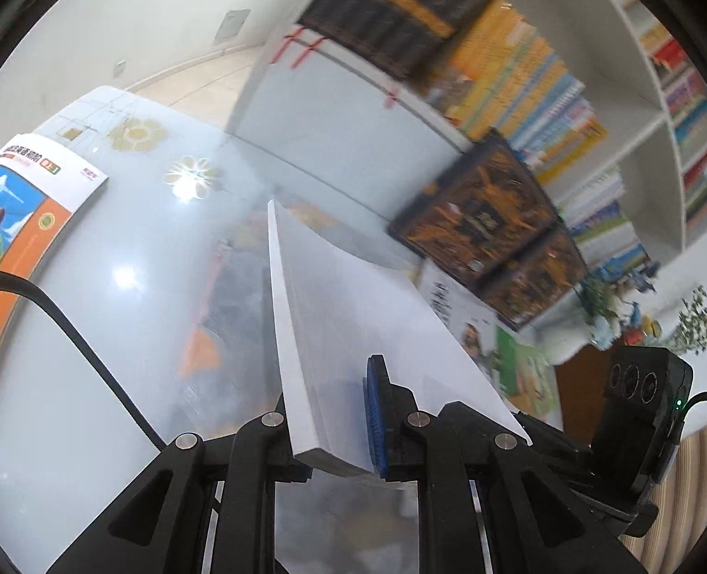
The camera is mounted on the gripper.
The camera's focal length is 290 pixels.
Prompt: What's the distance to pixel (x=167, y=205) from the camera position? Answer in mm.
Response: 232

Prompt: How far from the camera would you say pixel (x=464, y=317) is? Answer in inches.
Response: 15.9

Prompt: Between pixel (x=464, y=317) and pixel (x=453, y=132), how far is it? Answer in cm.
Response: 26.4

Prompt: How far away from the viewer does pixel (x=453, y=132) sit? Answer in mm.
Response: 325

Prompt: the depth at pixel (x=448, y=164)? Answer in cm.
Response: 36.0

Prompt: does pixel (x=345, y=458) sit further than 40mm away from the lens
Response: yep

